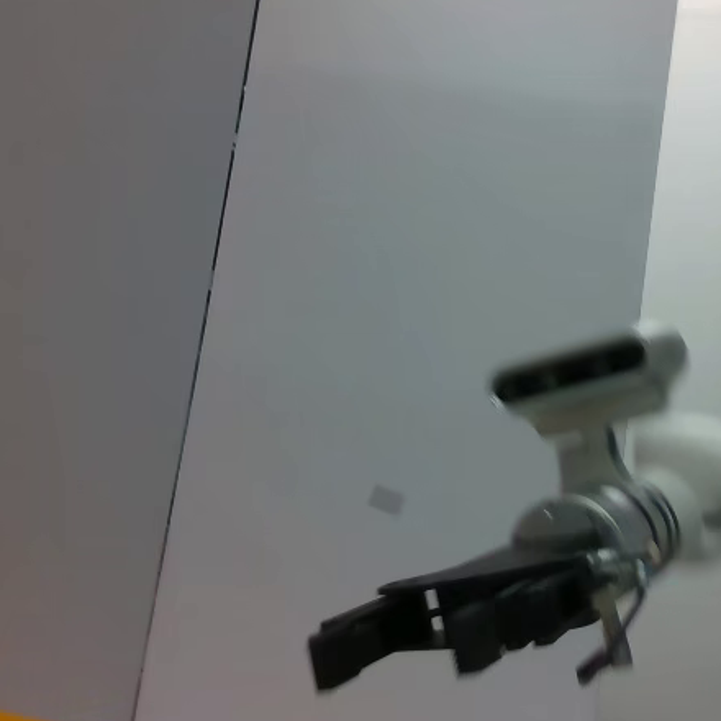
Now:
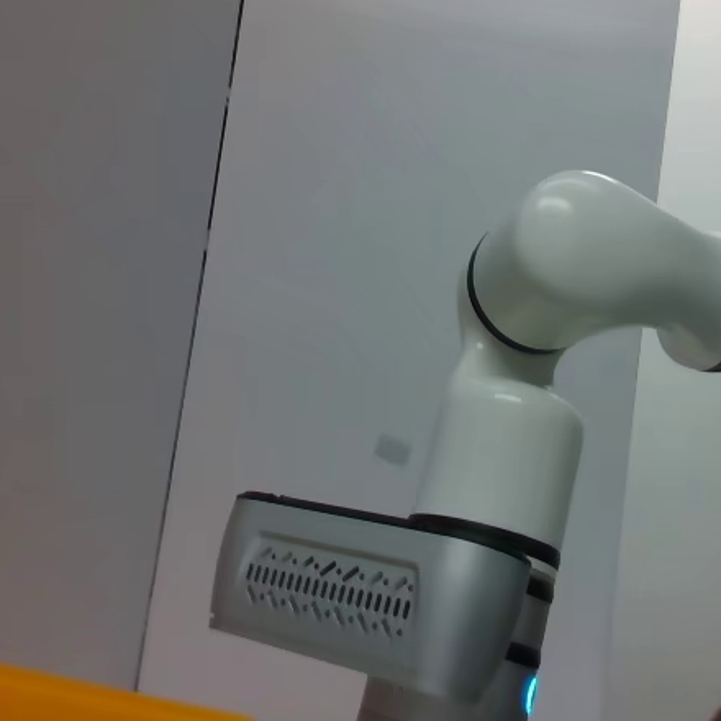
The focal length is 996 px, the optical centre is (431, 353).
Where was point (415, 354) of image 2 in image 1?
[411, 406]
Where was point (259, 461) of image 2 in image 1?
[256, 510]
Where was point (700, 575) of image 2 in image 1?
[695, 623]
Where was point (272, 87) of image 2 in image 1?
[276, 146]
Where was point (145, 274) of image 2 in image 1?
[148, 326]
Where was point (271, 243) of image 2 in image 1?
[272, 296]
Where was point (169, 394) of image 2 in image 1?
[169, 442]
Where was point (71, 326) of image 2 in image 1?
[76, 379]
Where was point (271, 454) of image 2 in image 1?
[268, 503]
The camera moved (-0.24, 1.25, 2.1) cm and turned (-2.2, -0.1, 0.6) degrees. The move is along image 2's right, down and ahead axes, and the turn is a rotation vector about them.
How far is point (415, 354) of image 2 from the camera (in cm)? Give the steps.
In image 1: (411, 406)
Lens distortion: small
Corrected for the turn = (411, 406) rotated by (2.2, 0.1, -0.6) degrees = (413, 368)
Shift in y = 368 - 354 = 14 px
Pixels from centre = 368 - 353 = 15 px
Depth = (focal length * move down - pixels from centre * move ahead) / shift = (996 * 1.25 - 15 * 2.1) / 14 = (1245 - 31.5) / 14 = 1213.5 / 14 = 86.7 cm
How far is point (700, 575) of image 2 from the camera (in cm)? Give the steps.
In image 1: (695, 623)
Lens distortion: small
Corrected for the turn = (695, 623) rotated by (2.2, 0.1, -0.6) degrees = (697, 580)
Shift in y = 580 - 575 = 5 px, too small to triangulate
Depth by eye: about 248.4 cm
